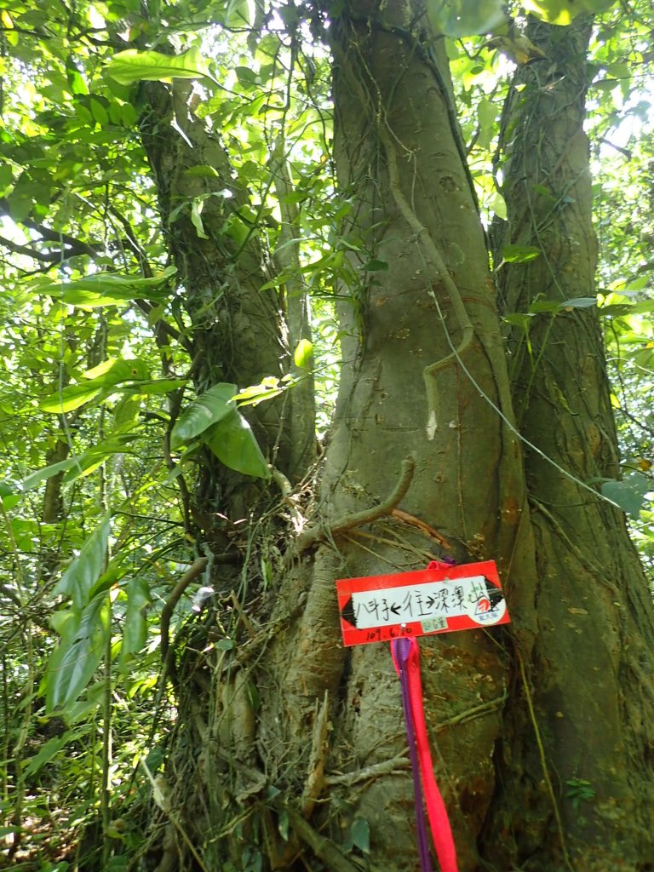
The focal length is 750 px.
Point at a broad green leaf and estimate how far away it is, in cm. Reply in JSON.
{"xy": [106, 289], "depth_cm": 126.4}
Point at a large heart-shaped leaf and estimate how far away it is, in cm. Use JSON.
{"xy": [86, 566], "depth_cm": 117.2}
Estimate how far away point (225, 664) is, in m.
1.250
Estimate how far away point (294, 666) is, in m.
1.192
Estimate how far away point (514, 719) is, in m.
1.179
